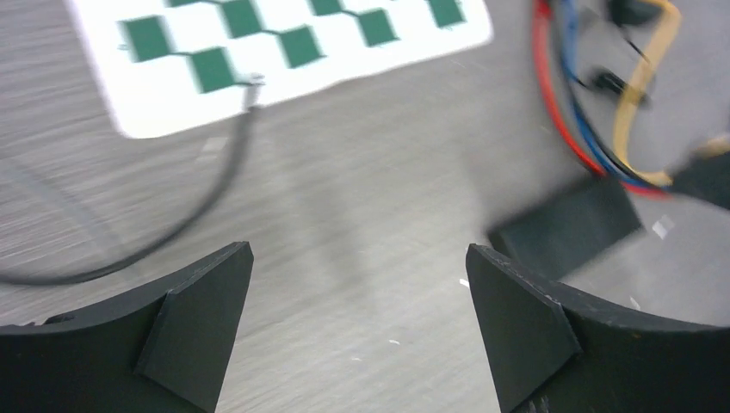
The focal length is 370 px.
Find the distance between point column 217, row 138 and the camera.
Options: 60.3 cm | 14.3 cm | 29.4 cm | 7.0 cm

29.4 cm

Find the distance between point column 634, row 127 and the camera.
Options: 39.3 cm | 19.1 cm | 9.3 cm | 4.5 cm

39.3 cm

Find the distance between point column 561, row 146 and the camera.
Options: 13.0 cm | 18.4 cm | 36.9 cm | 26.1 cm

36.9 cm

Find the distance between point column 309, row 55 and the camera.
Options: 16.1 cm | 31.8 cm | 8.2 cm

31.8 cm

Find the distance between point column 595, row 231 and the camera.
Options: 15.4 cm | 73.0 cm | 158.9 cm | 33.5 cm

33.5 cm

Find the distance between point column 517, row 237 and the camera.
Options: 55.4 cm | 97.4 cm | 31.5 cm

31.5 cm

